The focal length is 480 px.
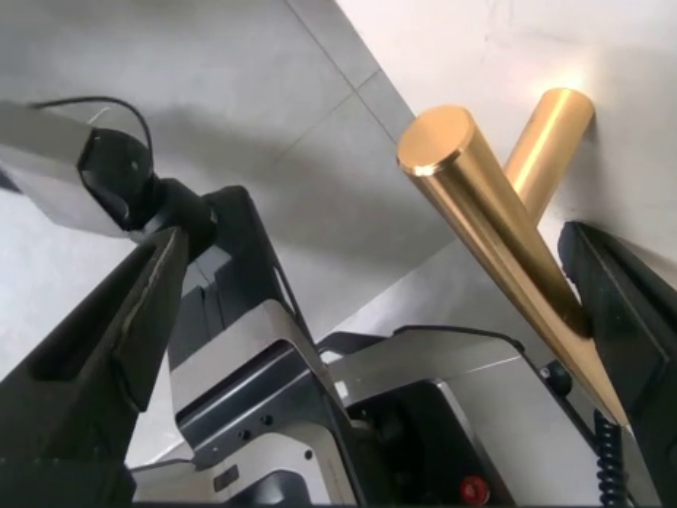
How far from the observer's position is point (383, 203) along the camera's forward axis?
80.3cm

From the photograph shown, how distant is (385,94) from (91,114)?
0.38 metres

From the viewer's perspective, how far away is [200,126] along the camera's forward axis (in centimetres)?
64.1

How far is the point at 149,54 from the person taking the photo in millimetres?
563

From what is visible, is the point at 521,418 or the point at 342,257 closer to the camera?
the point at 521,418

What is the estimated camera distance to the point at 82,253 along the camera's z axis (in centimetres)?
70.2

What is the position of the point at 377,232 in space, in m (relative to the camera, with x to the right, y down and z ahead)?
(0.068, -0.037, 0.850)

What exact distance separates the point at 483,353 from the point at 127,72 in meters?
0.54

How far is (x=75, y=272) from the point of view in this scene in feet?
2.36

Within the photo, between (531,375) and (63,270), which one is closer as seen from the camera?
(531,375)

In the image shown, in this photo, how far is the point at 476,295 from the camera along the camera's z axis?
2.855 feet

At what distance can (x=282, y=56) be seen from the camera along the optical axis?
0.59m

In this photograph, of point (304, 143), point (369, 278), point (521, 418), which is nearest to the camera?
point (521, 418)

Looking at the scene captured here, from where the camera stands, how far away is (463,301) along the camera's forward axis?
0.88 m

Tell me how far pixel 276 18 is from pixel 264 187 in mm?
251

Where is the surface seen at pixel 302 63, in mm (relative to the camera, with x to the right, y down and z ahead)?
(-45, -240, 601)

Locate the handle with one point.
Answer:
(501, 253)

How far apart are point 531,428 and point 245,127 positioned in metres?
0.51
